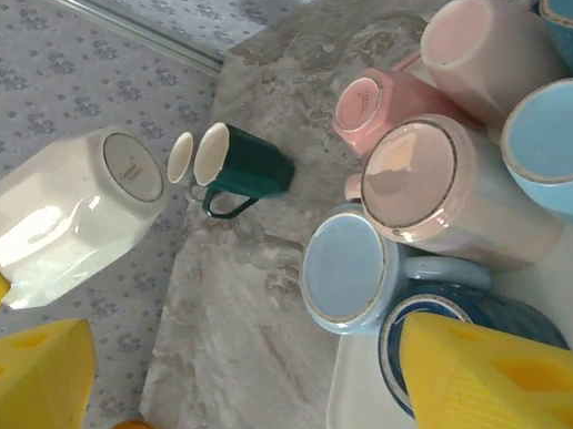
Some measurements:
Query: Someone who gets it wrong says the dark blue mug near x=461, y=303 is on which side of the gripper in the camera view, left or right?
Result: Left
Query: From the camera's view, which of the two is not the rightmost: the light blue mug near x=548, y=144 or the dark blue mug near x=461, y=303?
Result: The dark blue mug
Query: Fill the blank with right or left so the sentence is incorrect for the camera view: 'The gripper is not to the ___ of the white mug near x=83, y=200.'
Result: Right
Query: After spinning the image half a turn, is the light blue mug near x=548, y=144 on the left-hand side?
Result: Yes
Query: With x growing to the right, is centre_x minus the tray near x=558, y=286's x greater than zero?
Result: No
